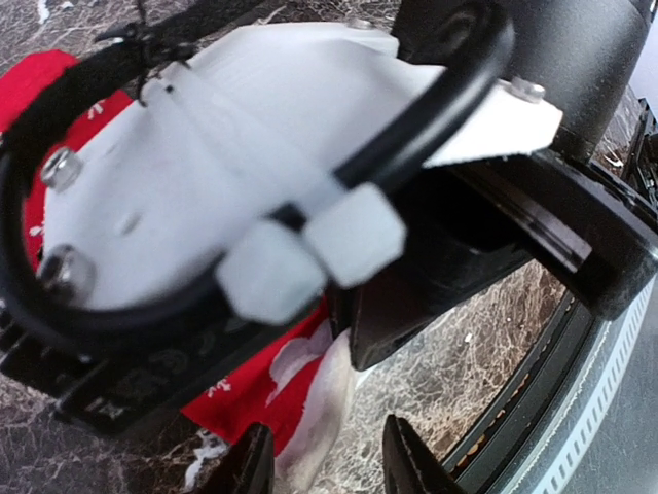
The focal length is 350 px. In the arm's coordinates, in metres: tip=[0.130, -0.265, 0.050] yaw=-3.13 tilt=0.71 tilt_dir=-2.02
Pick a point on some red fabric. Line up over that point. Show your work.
Red fabric: at (236, 403)
Going straight down, the gripper lands at: (313, 421)
Error right in the picture ≈ -0.021 m
Error up in the picture ≈ 0.000 m
Picture right, in the arm's axes = (cos(yaw), sin(yaw)) = (cos(-3.13), sin(-3.13)) = (-1.000, -0.012)
Picture up, in the arm's axes = (-sin(yaw), cos(yaw)) = (0.012, -1.000)
Move = error right × picture right + error up × picture up = -0.021 × (-1.000, -0.012) + 0.000 × (0.012, -1.000) = (0.021, 0.000) m
Target = tip + move = (0.130, -0.265) + (0.021, 0.000) = (0.151, -0.265) m
Length of the move = √(0.021² + 0.000²) = 0.021 m
Lined up before moving (within 0.02 m)? 0.021 ≥ 0.02, so no
